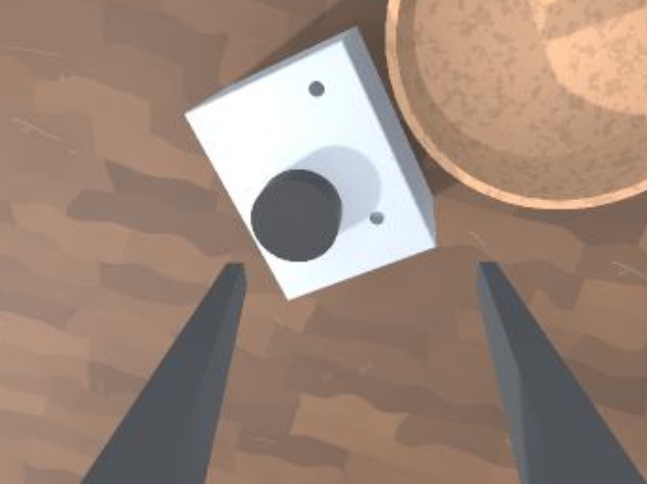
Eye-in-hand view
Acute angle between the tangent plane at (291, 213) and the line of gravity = 90 degrees
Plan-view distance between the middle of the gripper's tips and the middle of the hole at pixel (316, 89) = 1.8 inches
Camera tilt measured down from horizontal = 63 degrees
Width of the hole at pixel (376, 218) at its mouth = 0.2 inches
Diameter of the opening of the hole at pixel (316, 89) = 0.2 inches
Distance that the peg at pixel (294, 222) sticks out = 0.4 inches
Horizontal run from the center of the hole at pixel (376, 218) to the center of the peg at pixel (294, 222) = 1.0 inches
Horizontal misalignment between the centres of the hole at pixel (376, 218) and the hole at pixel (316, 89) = 1.8 inches
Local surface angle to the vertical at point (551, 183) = 7 degrees
